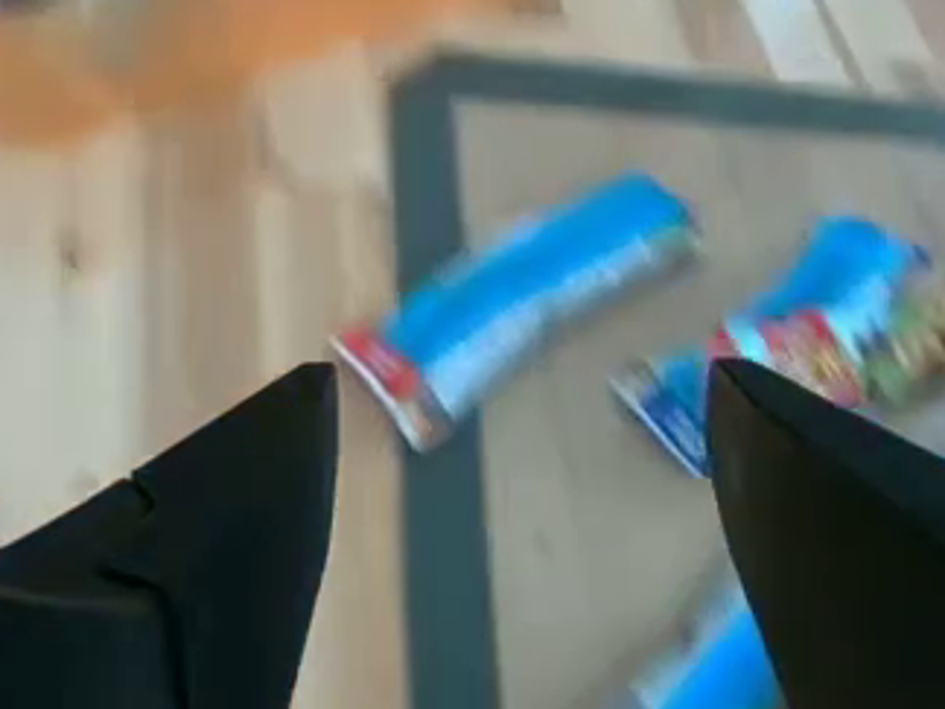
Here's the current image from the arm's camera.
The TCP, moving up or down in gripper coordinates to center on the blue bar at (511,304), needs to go 2.4 inches down.
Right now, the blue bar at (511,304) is 7.2 inches from the gripper tips.
